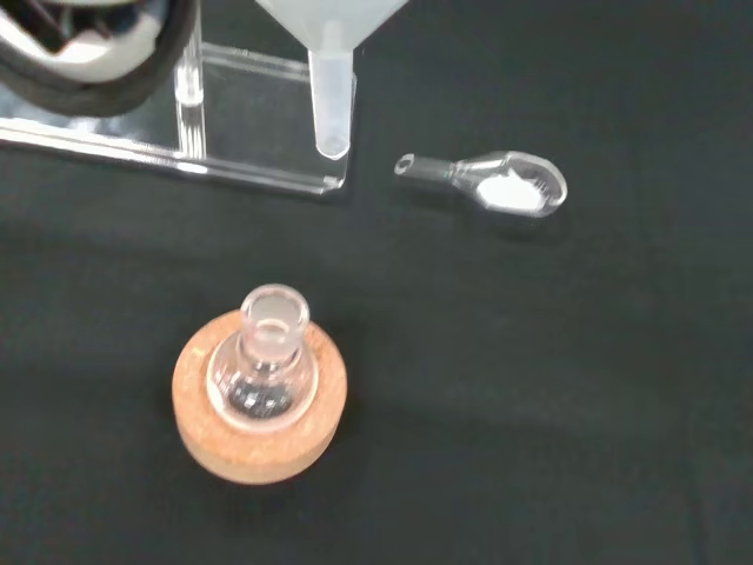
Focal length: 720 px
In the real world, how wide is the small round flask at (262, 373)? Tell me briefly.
45 mm or so.
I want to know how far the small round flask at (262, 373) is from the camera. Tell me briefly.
Roughly 306 mm.
